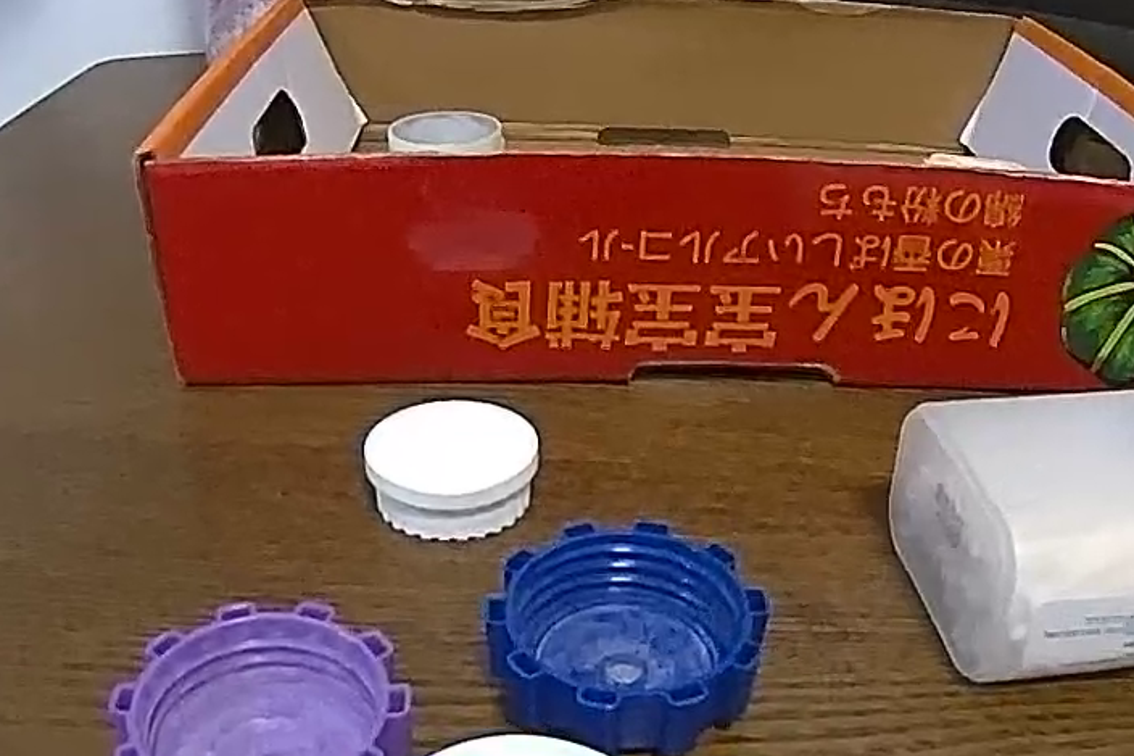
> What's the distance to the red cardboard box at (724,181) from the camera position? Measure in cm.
The depth of the red cardboard box at (724,181) is 29.5 centimeters.
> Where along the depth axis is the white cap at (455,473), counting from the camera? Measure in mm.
The camera sees the white cap at (455,473) at a depth of 271 millimeters.
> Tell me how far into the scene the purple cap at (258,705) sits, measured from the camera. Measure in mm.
The depth of the purple cap at (258,705) is 211 millimeters.
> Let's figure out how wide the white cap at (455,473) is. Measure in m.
The white cap at (455,473) has a width of 0.038 meters.
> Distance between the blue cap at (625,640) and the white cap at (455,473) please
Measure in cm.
As the crow flies, the blue cap at (625,640) to the white cap at (455,473) is 6.2 centimeters.
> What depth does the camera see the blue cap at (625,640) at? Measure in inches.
The blue cap at (625,640) sits 9.2 inches from the camera.
